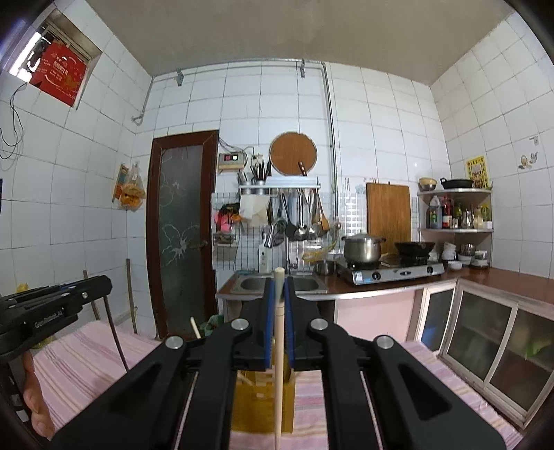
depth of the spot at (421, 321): 103 cm.
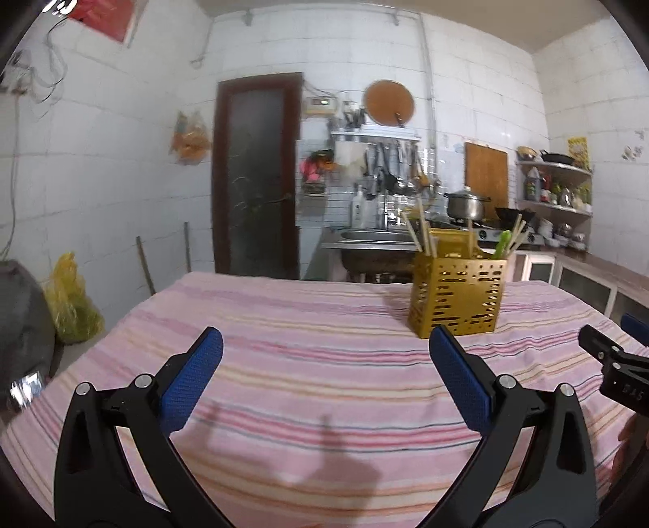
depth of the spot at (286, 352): 33 cm.
